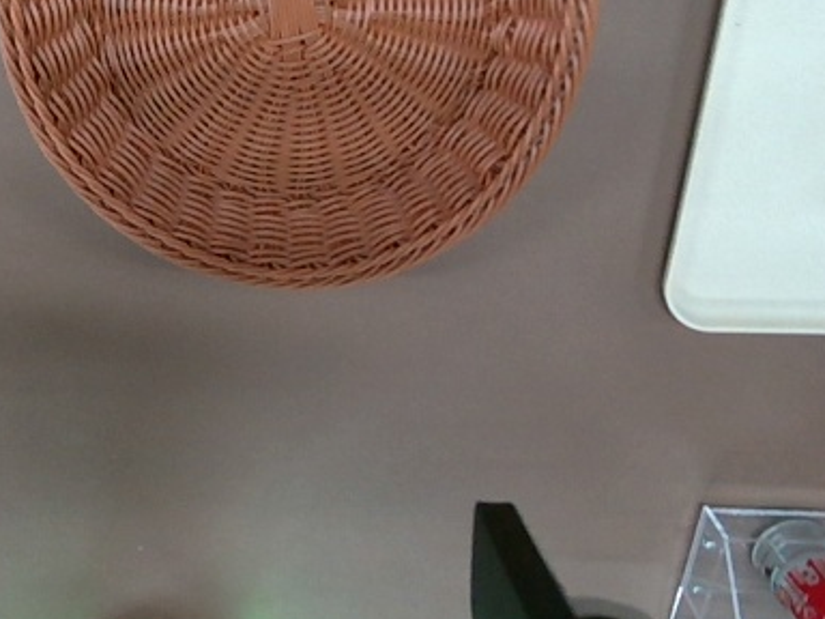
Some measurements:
- the basket at 295,1 depth along approach from the fingertips: 30.4 centimetres
- vertical aim offset for the basket at 295,1, gripper frame: up 13.3 centimetres
- required lateral move for the basket at 295,1: right
